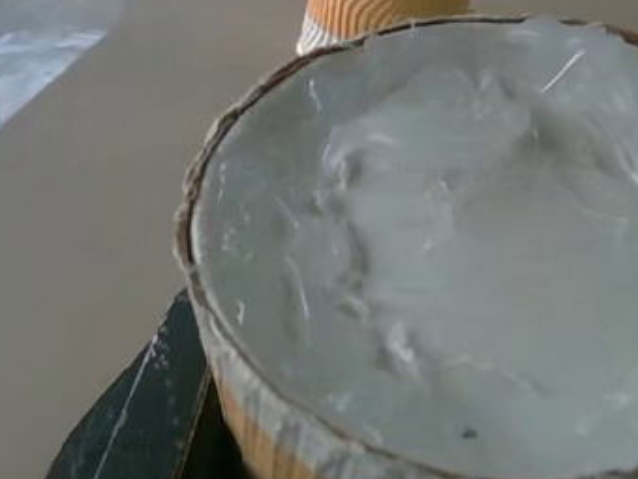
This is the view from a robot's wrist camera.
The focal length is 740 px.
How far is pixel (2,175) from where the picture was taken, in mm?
221 millimeters
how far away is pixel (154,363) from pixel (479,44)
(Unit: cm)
4.5 centimeters
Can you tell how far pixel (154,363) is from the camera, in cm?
7.1 centimeters
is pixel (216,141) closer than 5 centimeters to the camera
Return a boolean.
false
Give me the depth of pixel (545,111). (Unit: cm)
7.1 centimeters
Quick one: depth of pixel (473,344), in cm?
5.9 centimeters
